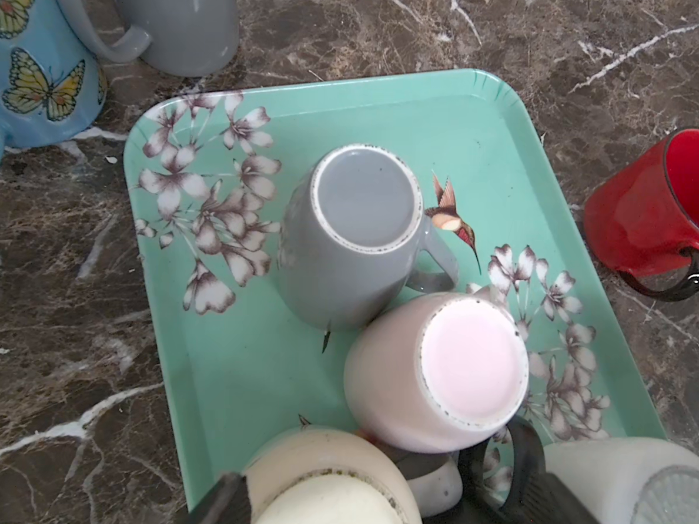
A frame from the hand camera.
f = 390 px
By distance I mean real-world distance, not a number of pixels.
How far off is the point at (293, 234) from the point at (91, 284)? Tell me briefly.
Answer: Roughly 0.139 m.
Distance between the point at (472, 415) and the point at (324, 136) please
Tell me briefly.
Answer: Around 0.220 m.
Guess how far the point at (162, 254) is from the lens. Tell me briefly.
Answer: The point at (162, 254) sits about 0.254 m away.
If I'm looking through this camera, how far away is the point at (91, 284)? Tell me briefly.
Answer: 0.250 m.
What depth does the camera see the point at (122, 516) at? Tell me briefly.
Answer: About 0.217 m from the camera.
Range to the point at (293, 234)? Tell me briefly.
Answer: It's roughly 0.195 m from the lens.
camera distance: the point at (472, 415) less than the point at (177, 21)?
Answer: Yes
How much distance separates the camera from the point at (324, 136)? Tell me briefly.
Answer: Roughly 0.304 m from the viewpoint.
